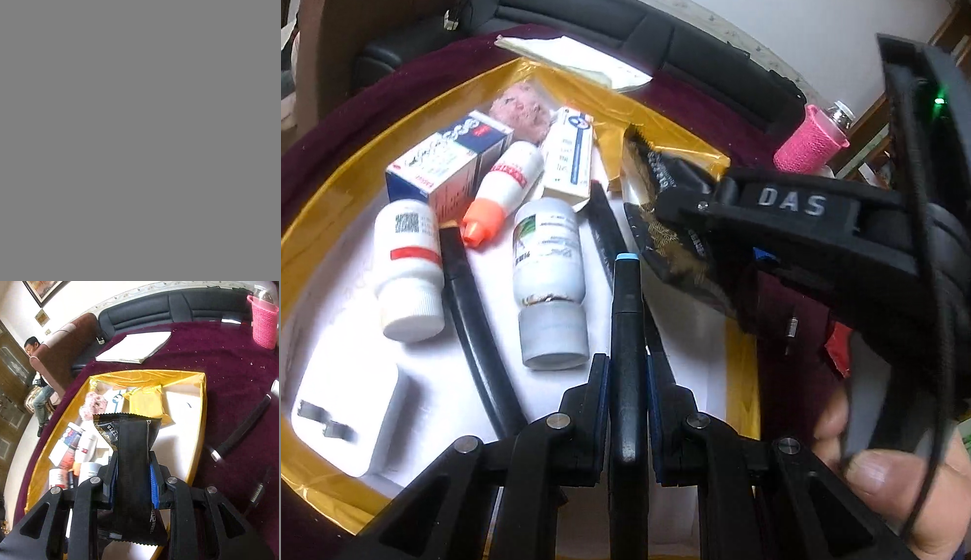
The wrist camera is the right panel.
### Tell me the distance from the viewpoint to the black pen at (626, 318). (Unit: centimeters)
From the lens, the black pen at (626, 318) is about 12.7 cm away.

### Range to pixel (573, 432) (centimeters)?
In camera coordinates, pixel (573, 432) has a depth of 7.4 cm.

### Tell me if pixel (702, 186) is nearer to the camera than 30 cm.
Yep.

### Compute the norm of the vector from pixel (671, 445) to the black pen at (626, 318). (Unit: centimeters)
Straight-line distance, pixel (671, 445) to the black pen at (626, 318): 6.5 cm.

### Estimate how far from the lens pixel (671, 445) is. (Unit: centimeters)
Measured from the camera, pixel (671, 445) is 7.0 cm away.

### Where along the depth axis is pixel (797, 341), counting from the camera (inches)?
Measured from the camera, pixel (797, 341) is 9.0 in away.

